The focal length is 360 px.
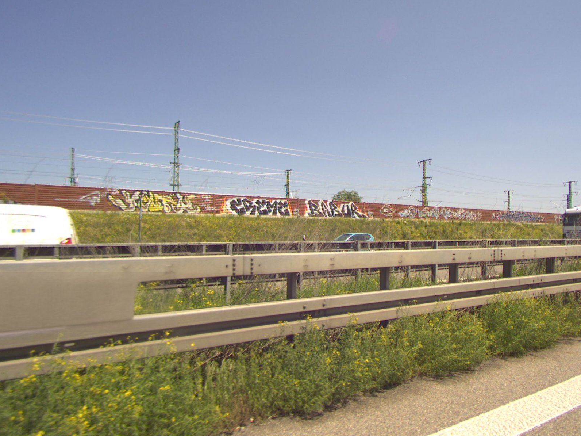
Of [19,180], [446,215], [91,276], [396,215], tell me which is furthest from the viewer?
[446,215]

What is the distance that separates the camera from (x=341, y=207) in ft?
150

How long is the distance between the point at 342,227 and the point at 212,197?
584 inches

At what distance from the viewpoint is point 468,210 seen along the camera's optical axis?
189 feet

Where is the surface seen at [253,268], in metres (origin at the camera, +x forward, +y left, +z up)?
(3.46, 0.36, -0.46)

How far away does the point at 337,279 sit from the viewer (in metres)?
6.35

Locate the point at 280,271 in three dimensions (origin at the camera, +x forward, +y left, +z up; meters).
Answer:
(3.76, 0.11, -0.54)

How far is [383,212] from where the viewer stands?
49.0 meters

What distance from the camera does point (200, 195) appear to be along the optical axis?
37.3 metres

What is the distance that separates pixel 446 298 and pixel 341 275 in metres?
2.71

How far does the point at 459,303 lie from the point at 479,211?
62.2 metres

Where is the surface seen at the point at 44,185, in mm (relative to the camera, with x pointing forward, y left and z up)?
(31202, 20721, 2627)

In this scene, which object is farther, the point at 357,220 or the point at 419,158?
the point at 419,158

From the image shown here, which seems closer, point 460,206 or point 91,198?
point 91,198

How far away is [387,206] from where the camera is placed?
49.3 metres

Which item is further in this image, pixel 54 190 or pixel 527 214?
pixel 527 214

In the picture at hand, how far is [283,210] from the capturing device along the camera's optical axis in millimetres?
41633

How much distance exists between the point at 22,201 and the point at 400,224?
39.4 metres

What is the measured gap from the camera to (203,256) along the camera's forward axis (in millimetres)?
3190

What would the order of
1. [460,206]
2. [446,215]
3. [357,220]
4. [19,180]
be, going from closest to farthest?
1. [19,180]
2. [357,220]
3. [446,215]
4. [460,206]

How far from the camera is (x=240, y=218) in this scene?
1432 inches

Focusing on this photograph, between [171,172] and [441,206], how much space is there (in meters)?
39.3

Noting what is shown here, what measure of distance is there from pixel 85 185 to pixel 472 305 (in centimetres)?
3461
